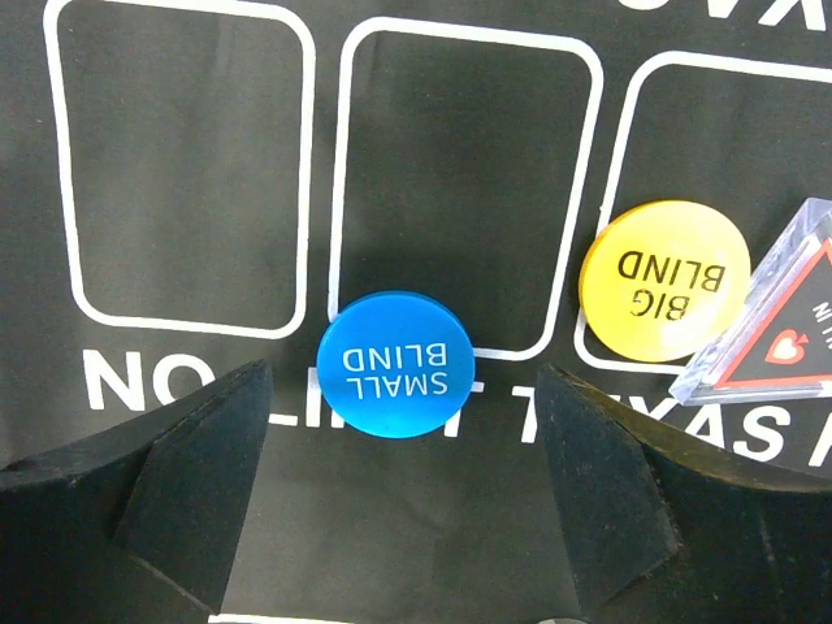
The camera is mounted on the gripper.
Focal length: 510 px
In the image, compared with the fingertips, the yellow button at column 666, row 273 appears higher.
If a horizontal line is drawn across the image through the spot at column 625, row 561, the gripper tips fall above it.
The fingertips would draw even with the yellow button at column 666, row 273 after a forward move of 0.9 inches.
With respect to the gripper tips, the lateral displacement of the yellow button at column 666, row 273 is 3.1 inches right.
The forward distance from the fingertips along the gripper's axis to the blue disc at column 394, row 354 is 0.3 inches.
